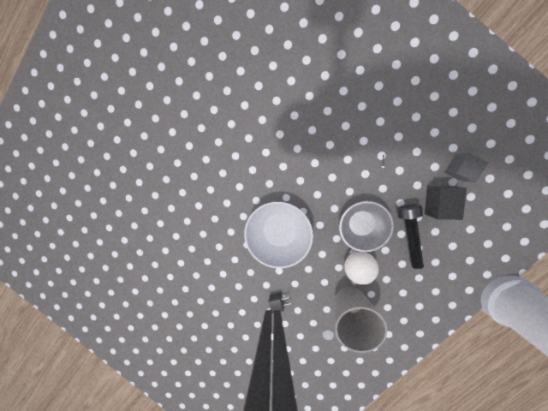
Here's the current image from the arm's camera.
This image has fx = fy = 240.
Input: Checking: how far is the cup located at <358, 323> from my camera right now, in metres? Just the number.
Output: 0.440
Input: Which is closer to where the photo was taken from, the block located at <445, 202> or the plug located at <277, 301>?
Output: block
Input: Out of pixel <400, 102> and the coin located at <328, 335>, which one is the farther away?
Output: coin located at <328, 335>
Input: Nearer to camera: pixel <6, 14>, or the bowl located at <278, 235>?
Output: bowl located at <278, 235>
